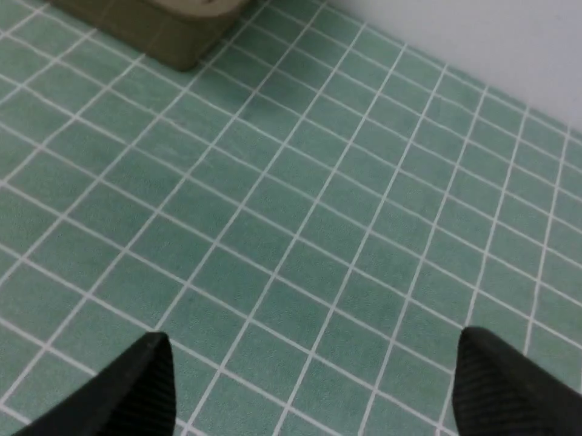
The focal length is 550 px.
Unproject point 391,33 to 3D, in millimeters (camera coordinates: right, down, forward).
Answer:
(107, -198, 592)

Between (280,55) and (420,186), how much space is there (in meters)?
0.185

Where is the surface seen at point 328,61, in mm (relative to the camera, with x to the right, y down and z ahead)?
(37, -154, 544)

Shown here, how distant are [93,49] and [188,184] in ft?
0.515

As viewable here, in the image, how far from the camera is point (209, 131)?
0.452 meters

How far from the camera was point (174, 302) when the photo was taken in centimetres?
36.2

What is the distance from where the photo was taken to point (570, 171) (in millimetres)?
543

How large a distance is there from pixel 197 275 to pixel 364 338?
124 mm

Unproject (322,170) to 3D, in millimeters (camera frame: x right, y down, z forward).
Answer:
(27, -40, 461)

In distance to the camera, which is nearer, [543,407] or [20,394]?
[543,407]

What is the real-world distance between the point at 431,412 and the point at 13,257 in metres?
0.289

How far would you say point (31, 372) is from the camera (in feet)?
1.035

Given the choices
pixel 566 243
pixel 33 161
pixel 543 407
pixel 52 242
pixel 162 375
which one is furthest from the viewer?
pixel 566 243

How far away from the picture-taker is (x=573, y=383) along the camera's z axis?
40.6 cm

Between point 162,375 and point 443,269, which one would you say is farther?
point 443,269

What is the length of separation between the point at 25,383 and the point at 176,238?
130mm

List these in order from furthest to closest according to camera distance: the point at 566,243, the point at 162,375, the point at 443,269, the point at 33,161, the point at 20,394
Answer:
1. the point at 566,243
2. the point at 443,269
3. the point at 33,161
4. the point at 20,394
5. the point at 162,375

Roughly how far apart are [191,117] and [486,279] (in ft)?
0.897

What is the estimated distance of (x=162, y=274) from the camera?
37.1 centimetres

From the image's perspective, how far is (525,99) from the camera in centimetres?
58.3

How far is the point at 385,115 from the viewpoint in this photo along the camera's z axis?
521mm

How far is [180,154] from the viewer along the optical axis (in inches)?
17.00
